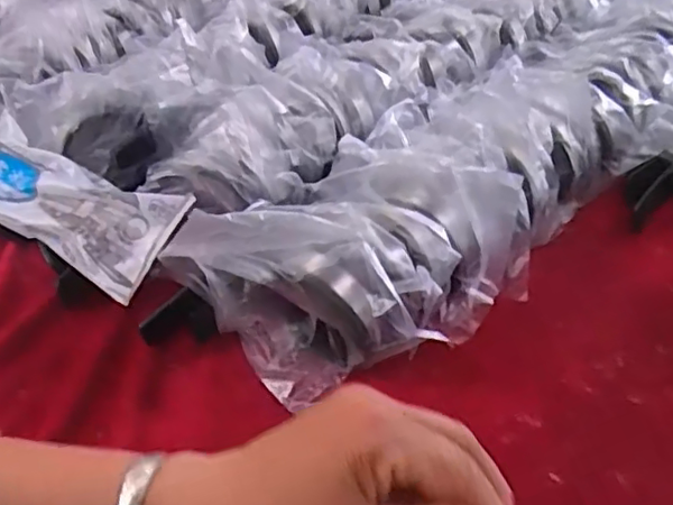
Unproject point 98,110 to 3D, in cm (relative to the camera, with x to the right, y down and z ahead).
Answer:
(-16.8, -10.0, 48.1)

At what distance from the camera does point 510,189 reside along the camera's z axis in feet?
1.237

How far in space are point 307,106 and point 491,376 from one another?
222 mm

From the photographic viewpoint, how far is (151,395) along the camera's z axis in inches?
14.69

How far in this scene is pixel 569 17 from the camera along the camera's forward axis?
651 mm

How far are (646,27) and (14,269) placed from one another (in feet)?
1.719

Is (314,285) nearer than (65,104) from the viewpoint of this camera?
Yes

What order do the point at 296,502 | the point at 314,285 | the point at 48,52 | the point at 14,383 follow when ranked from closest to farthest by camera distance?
the point at 296,502 → the point at 314,285 → the point at 14,383 → the point at 48,52

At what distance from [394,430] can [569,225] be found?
301 millimetres

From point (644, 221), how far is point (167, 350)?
0.339 m

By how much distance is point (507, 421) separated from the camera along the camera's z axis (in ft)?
1.225

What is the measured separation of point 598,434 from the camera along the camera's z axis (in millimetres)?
372

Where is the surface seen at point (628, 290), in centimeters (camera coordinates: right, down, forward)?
(18.7, 2.4, 44.9)

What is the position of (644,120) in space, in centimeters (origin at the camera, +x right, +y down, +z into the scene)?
(21.8, -9.3, 50.0)

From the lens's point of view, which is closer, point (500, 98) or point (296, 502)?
point (296, 502)

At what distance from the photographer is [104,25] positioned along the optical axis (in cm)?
60.2

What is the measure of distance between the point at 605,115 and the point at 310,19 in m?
0.267

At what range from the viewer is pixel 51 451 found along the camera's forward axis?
0.921 feet

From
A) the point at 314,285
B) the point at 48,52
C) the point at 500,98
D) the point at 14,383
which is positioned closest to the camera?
the point at 314,285

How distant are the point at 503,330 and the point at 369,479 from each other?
0.660 ft

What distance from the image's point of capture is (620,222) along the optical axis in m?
0.494

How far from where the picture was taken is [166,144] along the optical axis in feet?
1.653

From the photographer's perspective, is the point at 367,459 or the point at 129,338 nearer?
the point at 367,459
